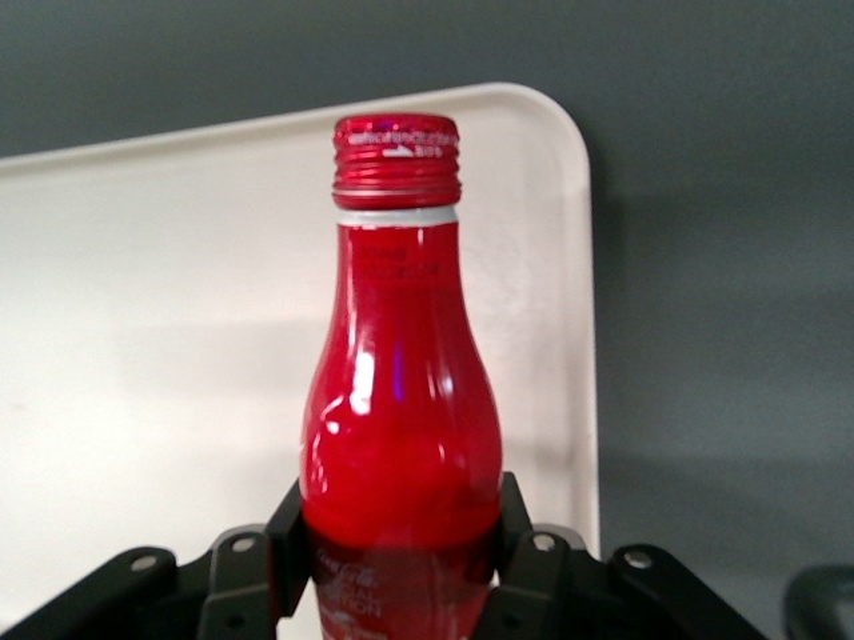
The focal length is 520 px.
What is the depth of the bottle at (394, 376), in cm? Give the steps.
Actual span ≈ 4.1 cm
Edges: (314, 376), (486, 376)
Span in the image = 486 - 314 = 172 px
Distance = focal length · actual span / span in the image = 520 · 4.1 / 172 = 12.4 cm
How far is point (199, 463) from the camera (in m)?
0.267
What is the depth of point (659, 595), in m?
0.088
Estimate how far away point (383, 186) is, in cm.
10.6
